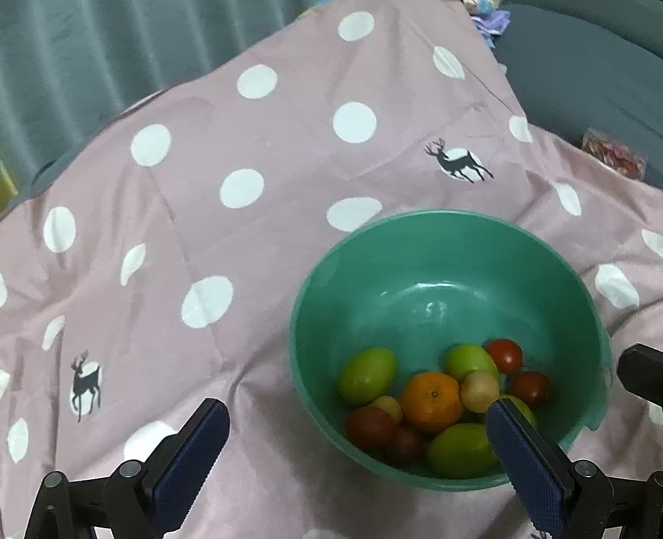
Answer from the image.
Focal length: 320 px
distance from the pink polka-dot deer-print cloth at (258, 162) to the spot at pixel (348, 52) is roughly 24 centimetres
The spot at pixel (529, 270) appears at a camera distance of 22 centimetres.
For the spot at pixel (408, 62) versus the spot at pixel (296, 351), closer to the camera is the spot at pixel (296, 351).
